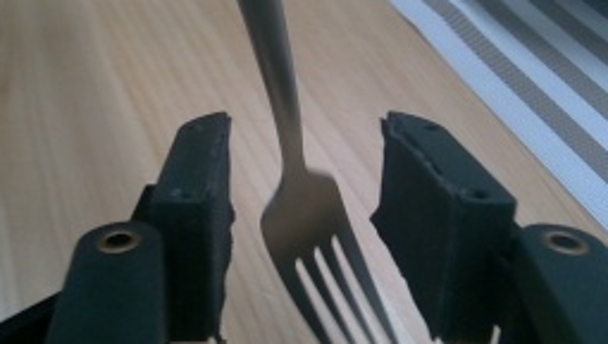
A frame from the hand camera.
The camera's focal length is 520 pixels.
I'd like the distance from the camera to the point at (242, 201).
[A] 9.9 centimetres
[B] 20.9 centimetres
B
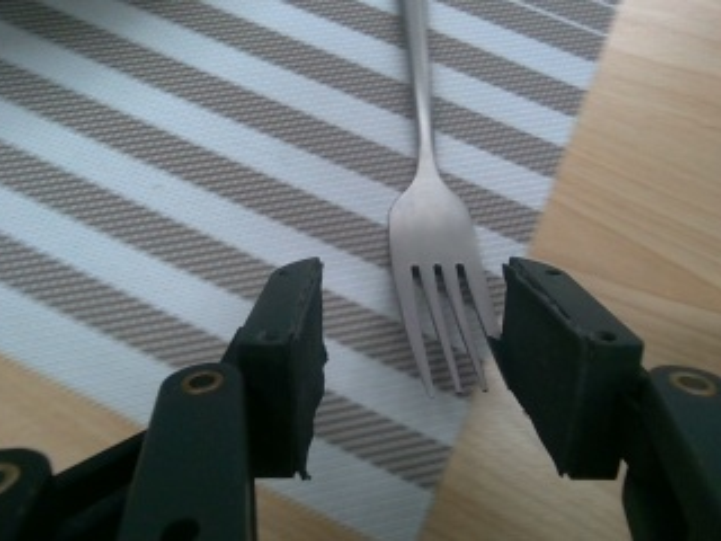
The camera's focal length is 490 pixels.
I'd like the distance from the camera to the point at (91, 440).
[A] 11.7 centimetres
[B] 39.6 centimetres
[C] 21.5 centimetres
A
